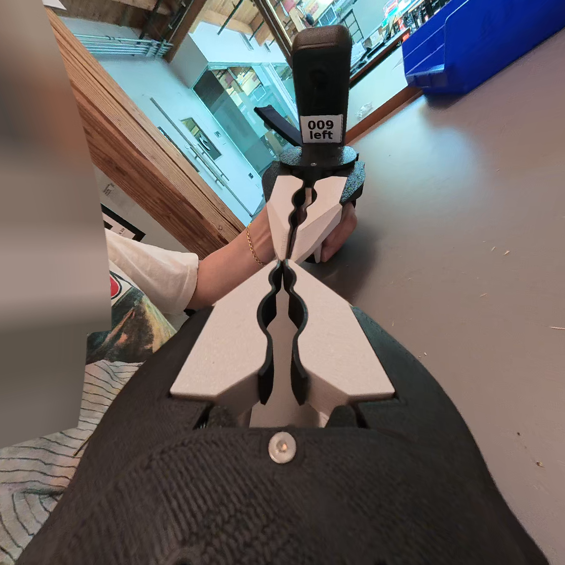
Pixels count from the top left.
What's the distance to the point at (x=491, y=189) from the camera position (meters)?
0.199m
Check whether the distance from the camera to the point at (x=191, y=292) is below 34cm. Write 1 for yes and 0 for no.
0
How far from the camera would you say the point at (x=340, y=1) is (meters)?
4.407m
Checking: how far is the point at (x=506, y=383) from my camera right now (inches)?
4.4in
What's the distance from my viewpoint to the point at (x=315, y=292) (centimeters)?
10.3cm
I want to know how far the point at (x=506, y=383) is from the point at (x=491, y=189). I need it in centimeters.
16.9cm
